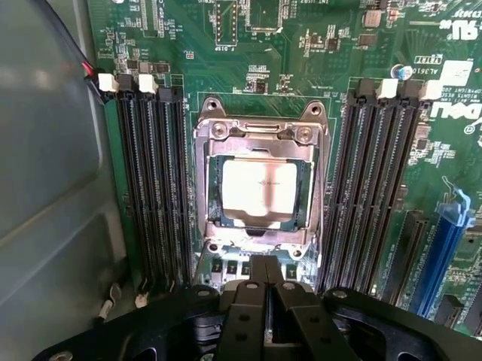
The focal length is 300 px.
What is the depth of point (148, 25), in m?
0.151
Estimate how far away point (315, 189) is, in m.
0.177
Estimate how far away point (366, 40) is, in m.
0.144
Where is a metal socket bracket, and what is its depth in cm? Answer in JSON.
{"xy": [285, 138], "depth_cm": 16.3}
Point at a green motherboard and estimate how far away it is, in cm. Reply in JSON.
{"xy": [268, 56], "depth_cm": 15.2}
